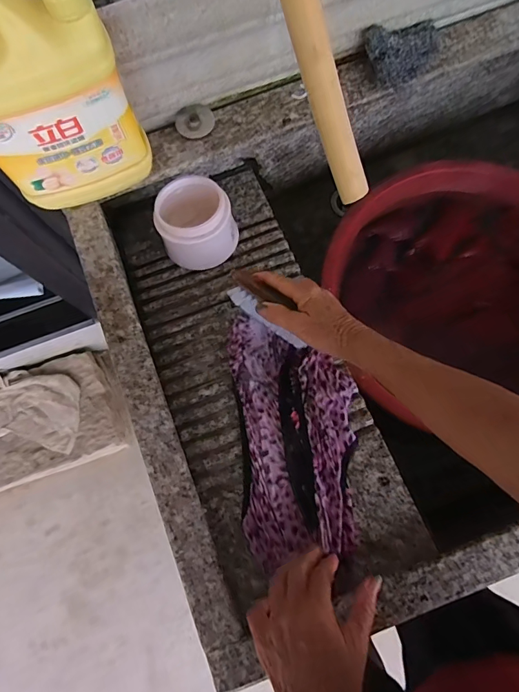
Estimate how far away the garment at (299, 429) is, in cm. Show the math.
Edge pixels: (250, 317), (271, 573)
True size ≈ 28.9 cm
Size in pixels = √((271 − 250)² + (573 − 317)²) = 257 px
Focal length ≈ 430 px
Distance from the camera = focal length × true size ÷ size in pixels = 430 × 28.9 ÷ 257 = 48.4 cm
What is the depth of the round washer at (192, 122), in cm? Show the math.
Edge pixels: (174, 122), (215, 122)
True size ≈ 4.9 cm
Size in pixels = 215 − 174 = 41 px
Distance from the camera = focal length × true size ÷ size in pixels = 430 × 4.9 ÷ 41 = 51.4 cm
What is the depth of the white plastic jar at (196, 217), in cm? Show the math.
Edge pixels: (196, 175), (196, 271)
True size ≈ 12.4 cm
Size in pixels = 271 − 175 = 96 px
Distance from the camera = focal length × true size ÷ size in pixels = 430 × 12.4 ÷ 96 = 55.5 cm
